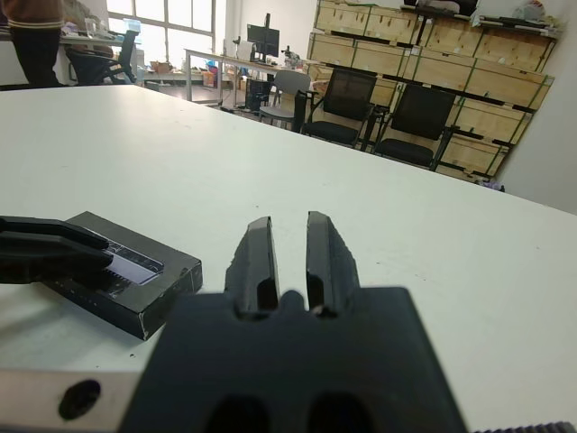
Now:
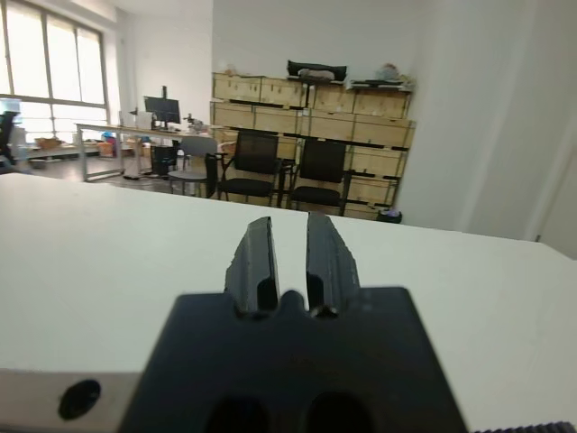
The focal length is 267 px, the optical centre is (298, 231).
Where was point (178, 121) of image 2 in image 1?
[276, 54]
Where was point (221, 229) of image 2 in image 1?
[297, 160]
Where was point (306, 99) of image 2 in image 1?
[418, 35]
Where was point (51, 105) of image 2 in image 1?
[166, 30]
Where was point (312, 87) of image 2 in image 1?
[429, 20]
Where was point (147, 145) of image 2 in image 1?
[244, 78]
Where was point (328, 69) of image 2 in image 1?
[454, 0]
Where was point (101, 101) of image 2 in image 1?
[208, 28]
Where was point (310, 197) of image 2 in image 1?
[397, 151]
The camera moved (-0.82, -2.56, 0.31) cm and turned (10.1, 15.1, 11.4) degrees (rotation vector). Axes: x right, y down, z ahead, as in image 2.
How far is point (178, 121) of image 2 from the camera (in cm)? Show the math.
Same point in image 1: (276, 54)
Lens distortion: small
Without the rotation = (276, 54) rotated by (-10.1, -15.1, -11.4) degrees = (178, 120)
Disparity in y = 120 − 121 = -1 px, too small to triangulate
Estimated depth ≈ 325.6 cm
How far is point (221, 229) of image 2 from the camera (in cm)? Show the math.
Same point in image 1: (297, 160)
Lens distortion: small
Without the rotation = (297, 160) rotated by (-10.1, -15.1, -11.4) degrees = (217, 215)
Disparity in y = 215 − 229 = -14 px
Pixels from centre = 215 − 231 = -16 px
Depth = (focal length × move down − pixels from centre × move ahead) / disparity = (267 × (-2.56) − (-16) × 0.31) / (-14) = (-683.52 − (-4.96)) / (-14) = -678.56 / (-14) = 48.5 cm
